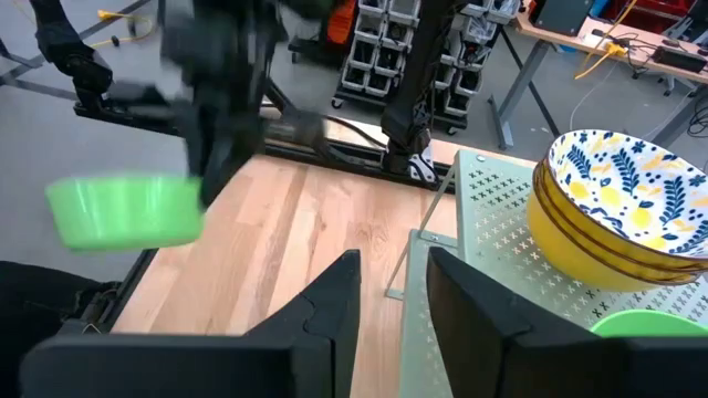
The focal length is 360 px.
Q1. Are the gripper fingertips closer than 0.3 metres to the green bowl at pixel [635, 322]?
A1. Yes.

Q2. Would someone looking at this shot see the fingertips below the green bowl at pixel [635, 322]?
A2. No.

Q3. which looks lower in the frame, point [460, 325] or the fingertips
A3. Point [460, 325].

